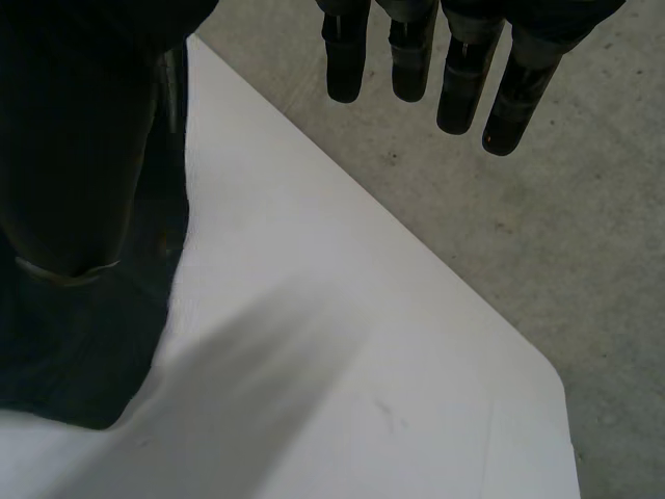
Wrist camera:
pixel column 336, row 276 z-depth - 46 cm.
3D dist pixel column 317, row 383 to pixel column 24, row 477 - 19 cm.
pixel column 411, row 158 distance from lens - 67 cm.
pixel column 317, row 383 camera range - 33 cm.
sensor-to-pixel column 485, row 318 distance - 63 cm.
